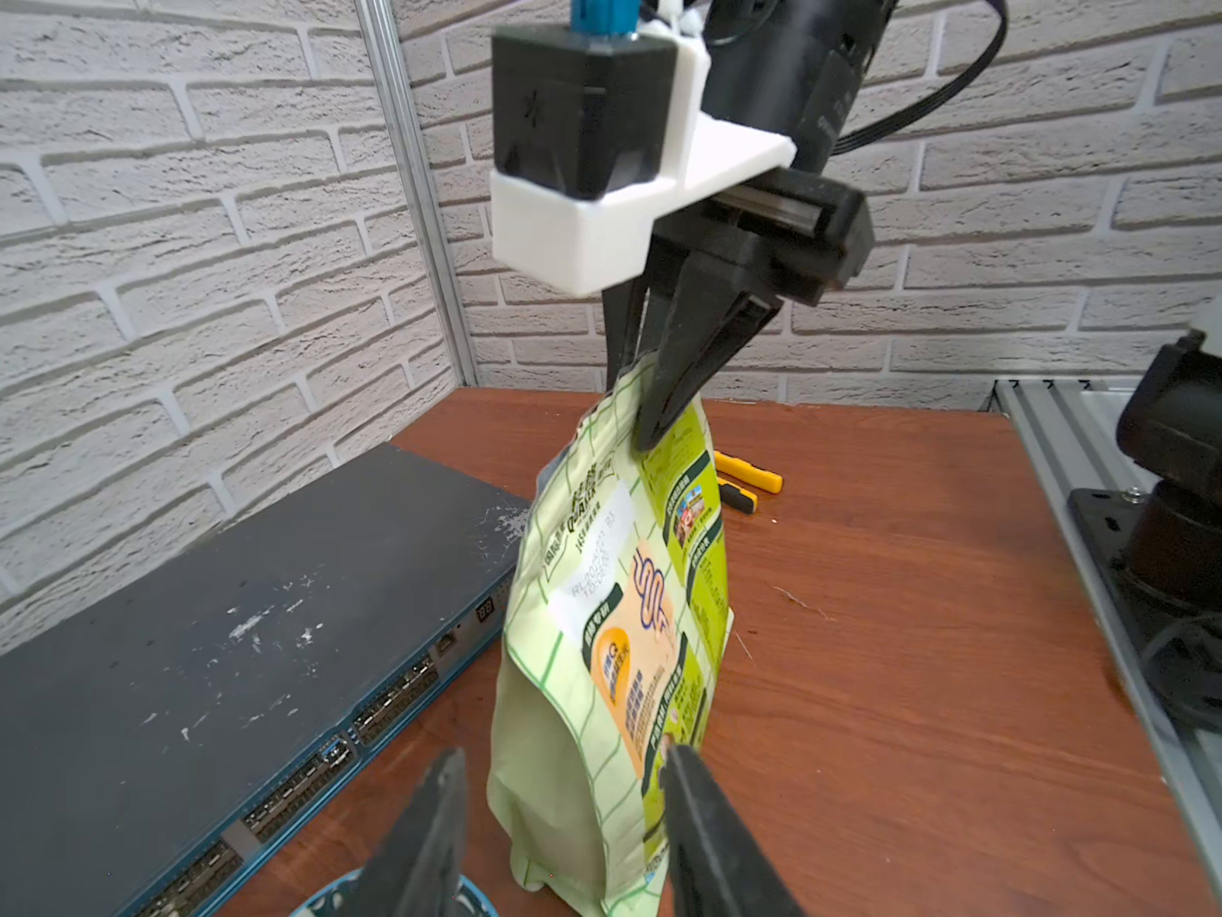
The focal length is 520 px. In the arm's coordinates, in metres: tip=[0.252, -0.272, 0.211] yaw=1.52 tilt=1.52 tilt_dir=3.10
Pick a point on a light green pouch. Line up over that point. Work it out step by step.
Light green pouch: at (618, 622)
Spot straight below the gripper: below the picture
Gap right in the picture ≈ 0.009 m
Gap up in the picture ≈ 0.087 m
Picture right, in the arm's axes = (cos(yaw), sin(yaw)) = (cos(1.52), sin(1.52)) = (0.051, 0.999)
Picture up, in the arm's axes = (-sin(yaw), cos(yaw)) = (-0.999, 0.051)
Move = gap right · picture right + gap up · picture up = 0.009 · (0.051, 0.999) + 0.087 · (-0.999, 0.051) = (-0.086, 0.013) m
New position = tip + move = (0.252, -0.272) + (-0.086, 0.013) = (0.166, -0.259) m
Distance to move = √((-0.086)² + 0.013²) = 0.087 m
Already lined up (within 0.02 m)? 0.087 ≥ 0.02, so no
